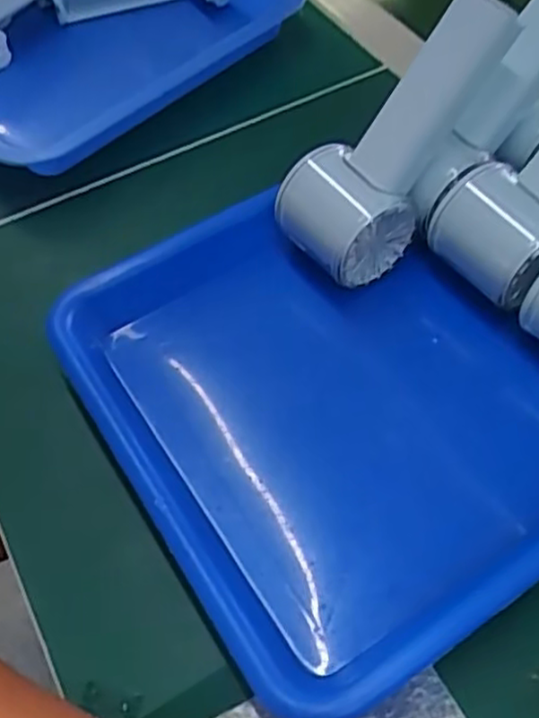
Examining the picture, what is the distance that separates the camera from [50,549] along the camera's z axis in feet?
1.063

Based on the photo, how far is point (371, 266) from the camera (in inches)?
15.32

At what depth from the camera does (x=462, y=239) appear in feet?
1.251

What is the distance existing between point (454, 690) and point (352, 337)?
0.649ft

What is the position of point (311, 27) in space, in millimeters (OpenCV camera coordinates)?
(30, -232, 508)

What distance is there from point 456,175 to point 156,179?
21.2 cm

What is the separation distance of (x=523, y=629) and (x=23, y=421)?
260 millimetres

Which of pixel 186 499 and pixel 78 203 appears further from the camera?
pixel 78 203

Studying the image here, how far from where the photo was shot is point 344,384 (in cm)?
41.5

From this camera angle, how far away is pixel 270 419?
1.369 feet

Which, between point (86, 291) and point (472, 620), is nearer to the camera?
point (472, 620)

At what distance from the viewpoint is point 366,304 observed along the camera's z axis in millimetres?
408

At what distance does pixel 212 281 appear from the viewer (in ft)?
1.313

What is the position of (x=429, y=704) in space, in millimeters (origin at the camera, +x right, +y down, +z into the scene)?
(62, 135, 274)

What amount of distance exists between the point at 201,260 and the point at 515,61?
19.2cm

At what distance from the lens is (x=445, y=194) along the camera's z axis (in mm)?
373

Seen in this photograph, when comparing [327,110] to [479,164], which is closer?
[479,164]

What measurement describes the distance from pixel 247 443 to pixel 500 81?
0.781 feet

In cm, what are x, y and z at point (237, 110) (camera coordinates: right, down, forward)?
(-2.1, -16.7, 48.8)

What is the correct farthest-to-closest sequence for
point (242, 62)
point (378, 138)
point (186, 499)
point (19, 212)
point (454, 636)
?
point (242, 62), point (19, 212), point (378, 138), point (186, 499), point (454, 636)

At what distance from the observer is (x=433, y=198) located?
0.381m

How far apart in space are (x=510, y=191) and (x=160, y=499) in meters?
0.231

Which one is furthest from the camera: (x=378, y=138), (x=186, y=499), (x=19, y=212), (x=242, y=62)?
(x=242, y=62)
